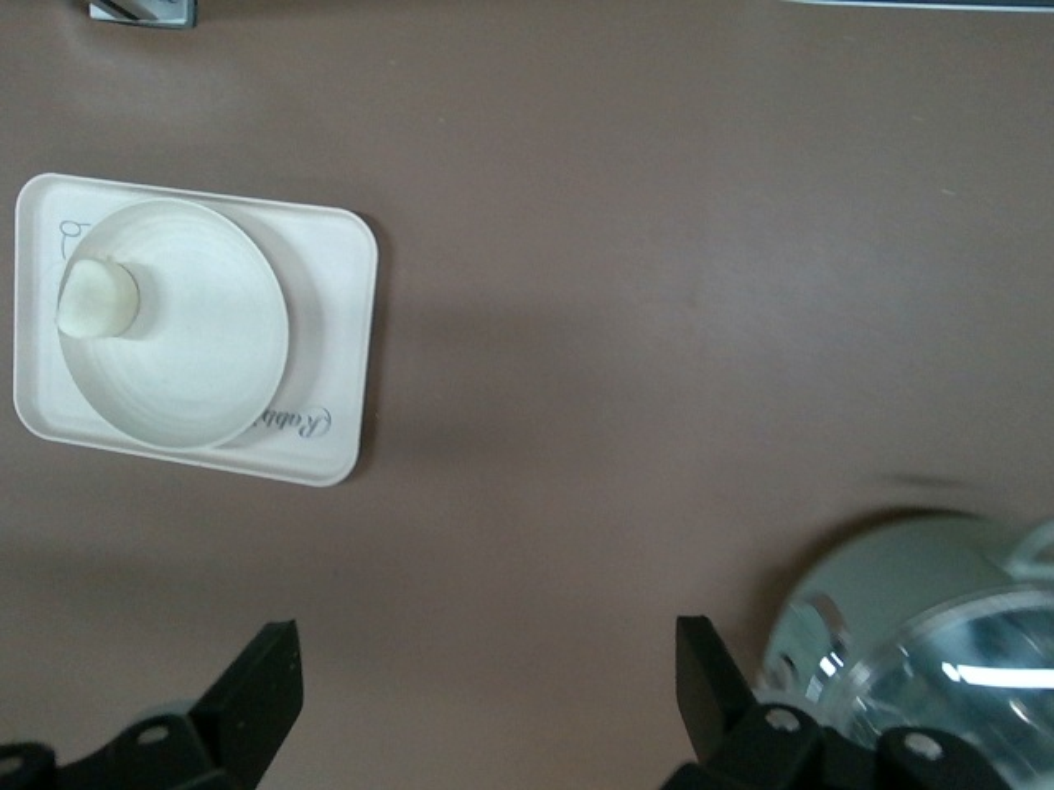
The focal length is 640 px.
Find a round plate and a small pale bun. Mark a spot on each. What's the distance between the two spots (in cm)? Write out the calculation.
Round plate: at (198, 353), depth ≈ 52.0 cm
Small pale bun: at (97, 297), depth ≈ 48.7 cm
Offset across the image ≈ 7.3 cm
Depth offset = 52.0 − 48.7 = 3.3 cm
Distance = √(offset across the image² + depth offset²) = √(7.3² + 3.3²) = 8.0 cm
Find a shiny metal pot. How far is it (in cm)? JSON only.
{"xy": [921, 642], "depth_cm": 36.0}
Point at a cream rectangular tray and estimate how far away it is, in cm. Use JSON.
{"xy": [336, 346], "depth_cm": 50.6}
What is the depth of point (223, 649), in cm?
55.7
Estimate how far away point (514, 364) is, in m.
0.494
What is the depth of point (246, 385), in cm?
51.9
